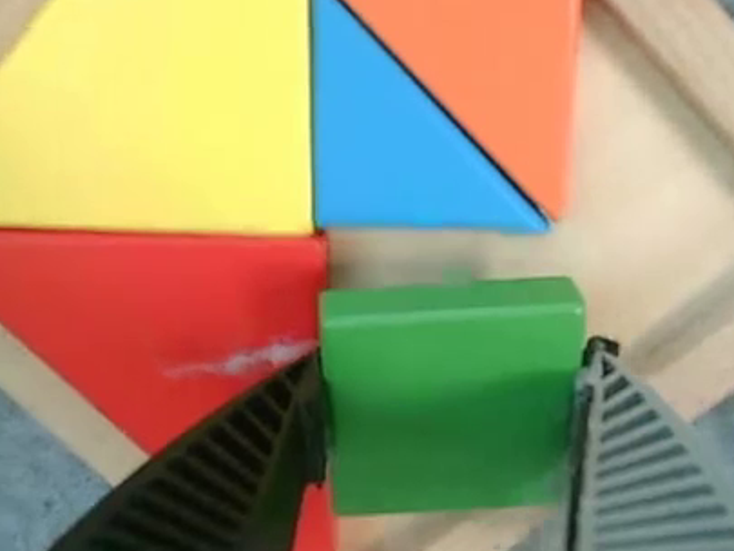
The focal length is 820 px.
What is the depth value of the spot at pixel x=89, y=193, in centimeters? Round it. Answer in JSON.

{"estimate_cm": 13}

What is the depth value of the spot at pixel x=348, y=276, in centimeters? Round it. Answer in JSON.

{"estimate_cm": 13}

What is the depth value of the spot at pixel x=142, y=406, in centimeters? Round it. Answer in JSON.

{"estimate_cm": 14}

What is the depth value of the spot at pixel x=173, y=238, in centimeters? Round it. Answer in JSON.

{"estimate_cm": 13}

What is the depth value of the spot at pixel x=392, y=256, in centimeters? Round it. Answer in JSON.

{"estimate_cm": 13}

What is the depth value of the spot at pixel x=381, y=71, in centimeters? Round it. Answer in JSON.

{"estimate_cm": 12}

